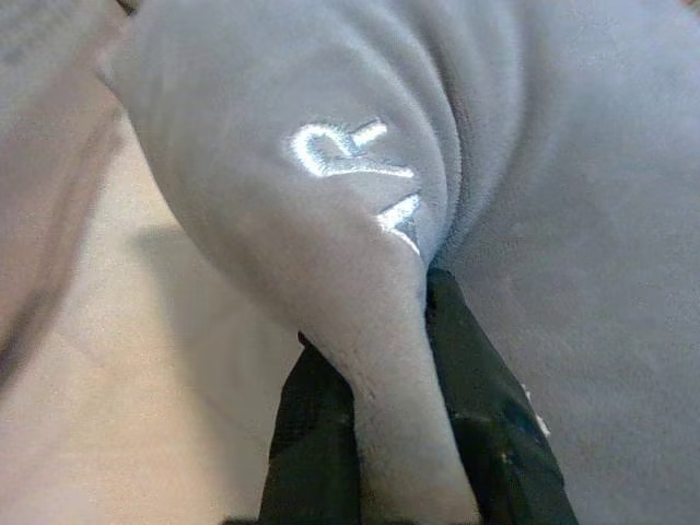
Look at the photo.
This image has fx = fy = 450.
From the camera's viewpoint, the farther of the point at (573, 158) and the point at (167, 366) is the point at (167, 366).
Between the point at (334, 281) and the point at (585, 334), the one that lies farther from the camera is the point at (585, 334).
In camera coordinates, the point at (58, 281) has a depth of 34.1 cm.
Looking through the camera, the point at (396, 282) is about 6.2 cm away.
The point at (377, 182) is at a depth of 7.7 cm.
